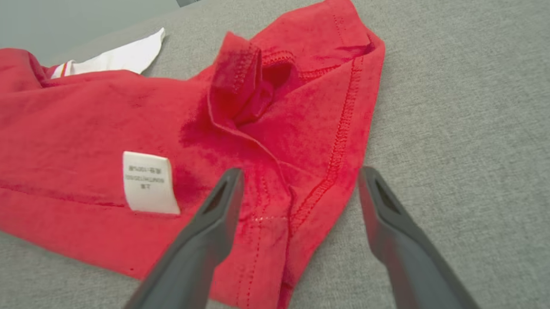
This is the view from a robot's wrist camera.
(1) Depth to the spot at x=30, y=29, please. Measure in mm.
Solution: 709
(2) Does the camera see the spot at x=214, y=18 from a shorter distance than the spot at x=190, y=129? Answer yes or no.
Solution: No
(3) dist the spot at x=228, y=158 to the spot at x=190, y=129? Measure in mm.
Solution: 25
(4) Not the pixel distance, the real one: how far is the spot at x=269, y=2 from the spot at x=214, y=18? Measure in mm.
Solution: 61
(5) What depth would a depth sensor at the camera report for the spot at x=254, y=257? Measure in mm.
Solution: 130
(6) Depth to the spot at x=228, y=158, please. Measure in mm.
Solution: 150
